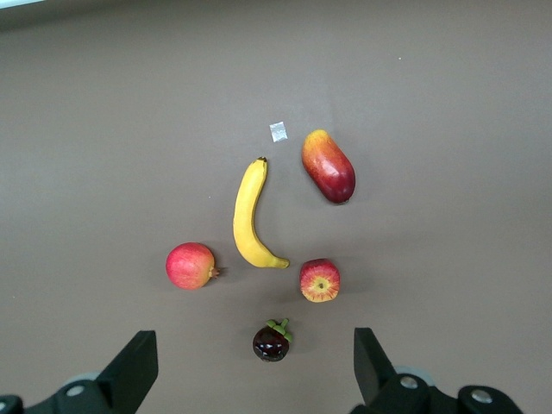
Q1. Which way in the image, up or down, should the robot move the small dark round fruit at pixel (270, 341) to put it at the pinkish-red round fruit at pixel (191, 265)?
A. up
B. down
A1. A

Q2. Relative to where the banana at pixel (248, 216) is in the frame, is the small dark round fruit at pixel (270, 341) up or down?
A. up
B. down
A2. B

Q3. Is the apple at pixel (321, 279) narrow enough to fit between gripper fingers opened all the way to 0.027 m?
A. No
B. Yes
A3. A

